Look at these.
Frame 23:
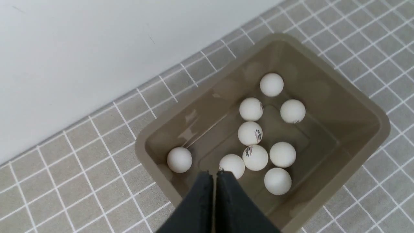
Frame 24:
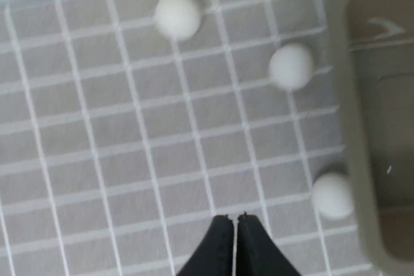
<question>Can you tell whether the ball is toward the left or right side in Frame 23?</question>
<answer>right</answer>
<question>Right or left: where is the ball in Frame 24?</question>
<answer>right</answer>
